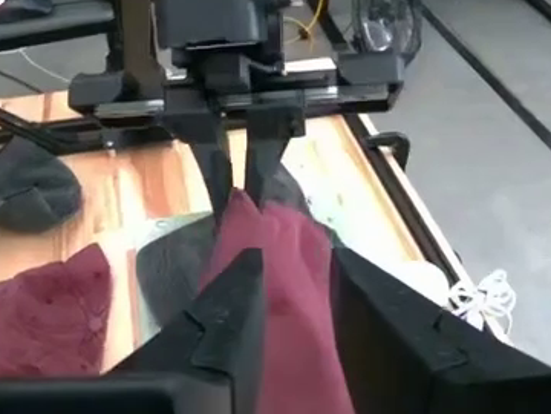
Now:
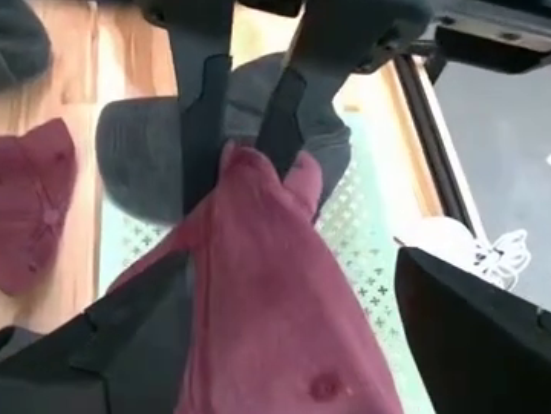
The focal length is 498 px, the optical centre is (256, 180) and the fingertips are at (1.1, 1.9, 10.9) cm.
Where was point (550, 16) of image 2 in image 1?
[370, 85]
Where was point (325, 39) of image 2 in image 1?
[260, 128]
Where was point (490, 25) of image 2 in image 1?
[349, 95]
